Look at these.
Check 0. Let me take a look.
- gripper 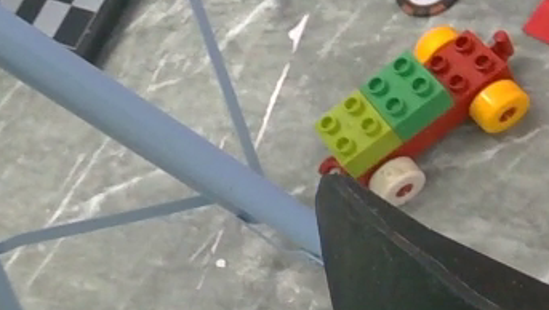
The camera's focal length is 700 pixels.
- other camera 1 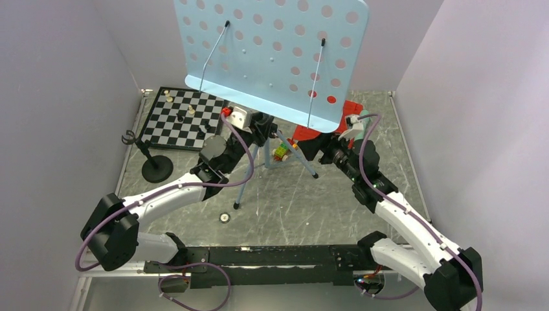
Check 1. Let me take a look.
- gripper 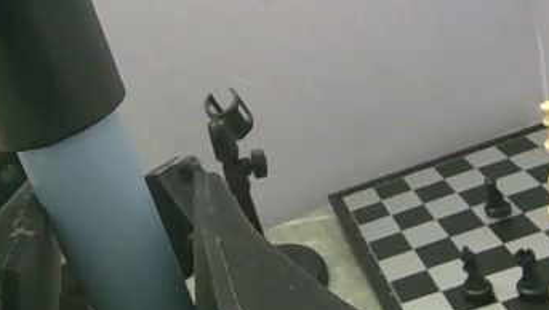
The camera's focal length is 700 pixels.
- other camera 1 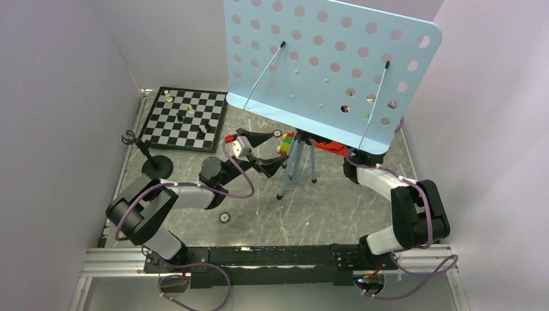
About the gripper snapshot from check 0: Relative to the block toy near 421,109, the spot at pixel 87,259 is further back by 12.0 cm.
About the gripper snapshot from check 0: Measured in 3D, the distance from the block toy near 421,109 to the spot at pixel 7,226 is 34.1 cm.
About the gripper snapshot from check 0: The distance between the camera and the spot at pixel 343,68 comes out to 44.5 cm.
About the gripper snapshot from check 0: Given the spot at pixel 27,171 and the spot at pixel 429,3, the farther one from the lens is the spot at pixel 27,171.
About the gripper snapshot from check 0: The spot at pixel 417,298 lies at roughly 9.7 cm from the camera.
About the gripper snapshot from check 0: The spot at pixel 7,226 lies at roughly 53.2 cm from the camera.
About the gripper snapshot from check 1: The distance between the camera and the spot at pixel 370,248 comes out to 68.4 cm.
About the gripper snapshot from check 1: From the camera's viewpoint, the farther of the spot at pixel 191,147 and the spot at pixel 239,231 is the spot at pixel 191,147.
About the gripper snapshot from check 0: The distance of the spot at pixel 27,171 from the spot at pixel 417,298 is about 50.0 cm.
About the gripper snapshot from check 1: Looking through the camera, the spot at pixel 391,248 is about 67.5 cm away.
